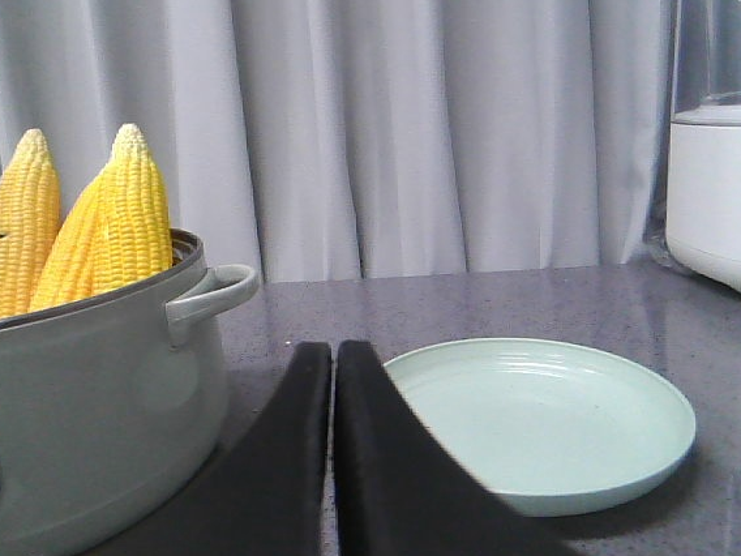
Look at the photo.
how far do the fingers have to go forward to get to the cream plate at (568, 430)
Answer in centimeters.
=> 22.4 centimeters.
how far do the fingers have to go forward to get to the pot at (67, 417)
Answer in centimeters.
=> 14.6 centimeters.
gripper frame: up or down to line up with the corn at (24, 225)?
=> Down.
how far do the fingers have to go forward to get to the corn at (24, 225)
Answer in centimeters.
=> 31.4 centimeters.
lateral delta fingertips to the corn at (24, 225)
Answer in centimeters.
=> 20.7 centimeters to the left.
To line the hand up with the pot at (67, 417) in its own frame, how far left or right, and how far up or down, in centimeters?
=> 12.0 centimeters to the left, then 11.6 centimeters down.
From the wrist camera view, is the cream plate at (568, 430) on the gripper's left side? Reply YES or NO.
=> NO.
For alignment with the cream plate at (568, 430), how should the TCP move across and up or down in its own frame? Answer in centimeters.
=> 14.5 centimeters to the right, then 18.8 centimeters down.
